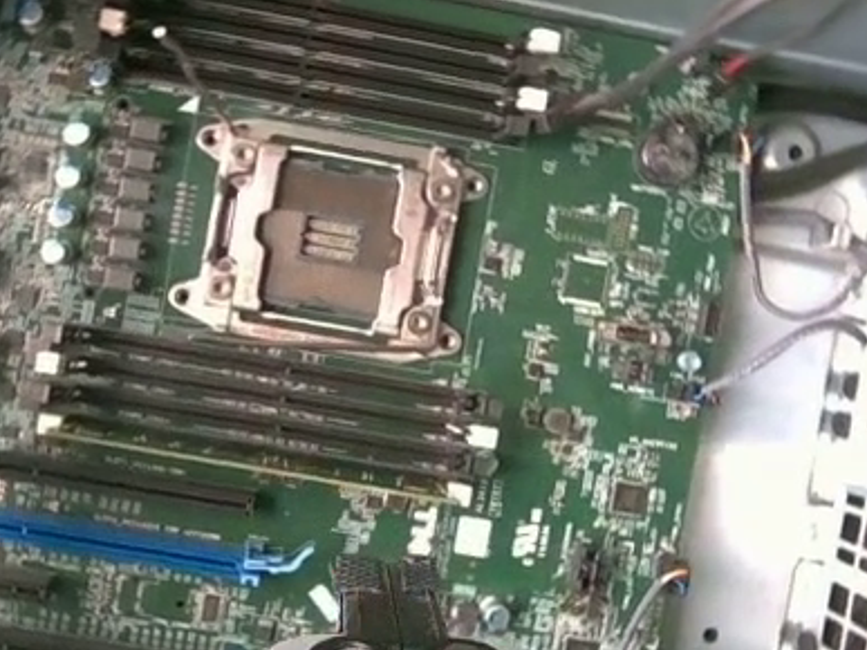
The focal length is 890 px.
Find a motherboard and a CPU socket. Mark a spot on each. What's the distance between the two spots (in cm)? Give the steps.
Motherboard: pixel (274, 299), depth: about 31.3 cm
CPU socket: pixel (334, 223), depth: about 31.4 cm
Offset across the image: about 3.4 cm
Depth offset = 31.4 - 31.3 = 0.1 cm
Straight-line distance = sqrt(offset across the image^2 + depth offset^2) = sqrt(3.4^2 + 0.1^2) = 3.4 cm
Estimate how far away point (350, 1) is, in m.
0.32
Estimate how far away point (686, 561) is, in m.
0.34
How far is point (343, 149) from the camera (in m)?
0.31
